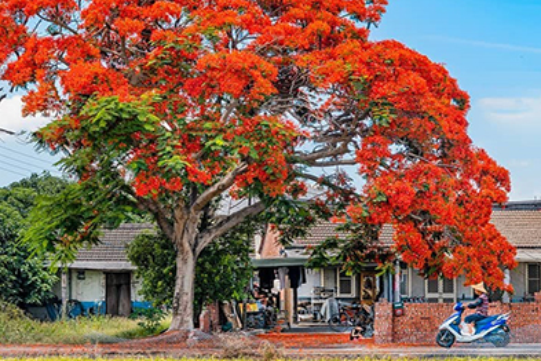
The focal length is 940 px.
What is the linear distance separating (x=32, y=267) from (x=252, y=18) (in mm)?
15565

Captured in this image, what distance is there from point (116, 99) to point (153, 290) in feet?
29.1

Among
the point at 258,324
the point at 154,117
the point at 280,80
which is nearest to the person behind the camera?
the point at 154,117

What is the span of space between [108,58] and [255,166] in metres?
5.12

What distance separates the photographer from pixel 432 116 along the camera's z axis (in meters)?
21.3

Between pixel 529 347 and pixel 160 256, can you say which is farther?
pixel 160 256

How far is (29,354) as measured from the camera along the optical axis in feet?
63.7

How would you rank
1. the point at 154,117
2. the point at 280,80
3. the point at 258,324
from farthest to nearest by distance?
the point at 258,324 > the point at 280,80 > the point at 154,117

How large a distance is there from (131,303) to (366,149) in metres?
19.2

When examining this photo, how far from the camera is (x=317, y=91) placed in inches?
890

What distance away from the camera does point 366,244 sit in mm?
26755

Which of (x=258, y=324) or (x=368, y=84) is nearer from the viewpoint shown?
(x=368, y=84)

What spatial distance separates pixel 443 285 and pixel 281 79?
59.0ft

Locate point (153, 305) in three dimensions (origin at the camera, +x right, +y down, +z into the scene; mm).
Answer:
(-3385, 3604, 26972)

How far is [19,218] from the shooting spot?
33.9m

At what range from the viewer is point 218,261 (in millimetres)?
26576

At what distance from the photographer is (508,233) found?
134 ft

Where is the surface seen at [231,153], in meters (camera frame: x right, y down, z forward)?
(-0.83, -0.58, 20.07)

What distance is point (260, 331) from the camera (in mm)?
27847

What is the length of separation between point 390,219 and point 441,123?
8.29ft

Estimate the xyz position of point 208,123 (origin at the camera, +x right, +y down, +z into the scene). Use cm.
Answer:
(-135, -124, 2033)

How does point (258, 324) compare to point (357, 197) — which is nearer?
point (357, 197)

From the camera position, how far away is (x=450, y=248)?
22997 millimetres
